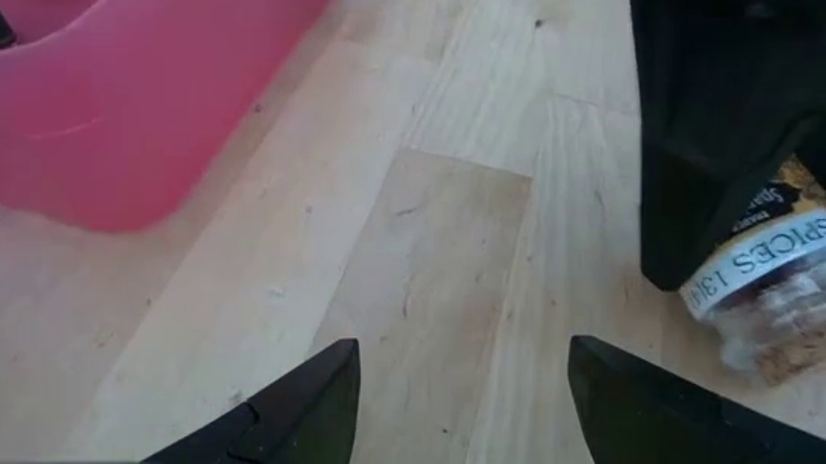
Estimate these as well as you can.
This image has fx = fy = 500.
Which way is the jar at <789, 292> from the hand, and how far along each of the hand's axes (meters)? Leave out the unit. Positive means left and up and forward.
Answer:
-0.076, 0.011, 0.008
